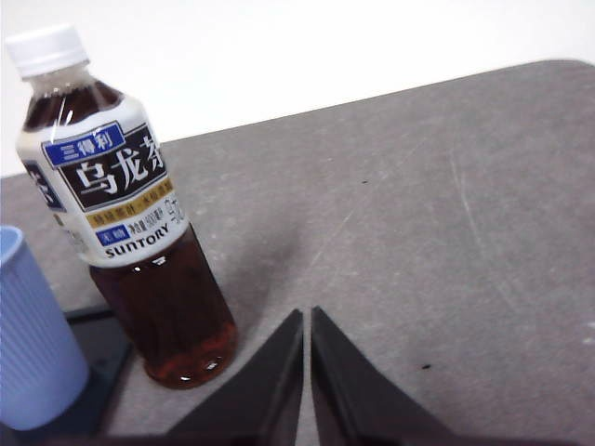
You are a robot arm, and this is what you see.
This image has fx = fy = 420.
1. Say which is more distant from the camera: the oolong bottle at pixel 130,214 or the surface at 555,177.
surface at 555,177
2. depth of the surface at 363,171
[m]
0.472
3. If you stretched a string from the surface at 555,177 straight to the oolong bottle at pixel 130,214, how long would it be (m)?
0.363
4. Tell me whether the surface at 117,285 is closer to the camera than the surface at 345,203.
yes
5. How far away from the viewer does the surface at 135,22 sit (m)?
0.605
6. Report the depth value at the surface at 110,228. [m]
0.205
7. In this picture, how far from the camera is the surface at 271,34 (m)?
0.628
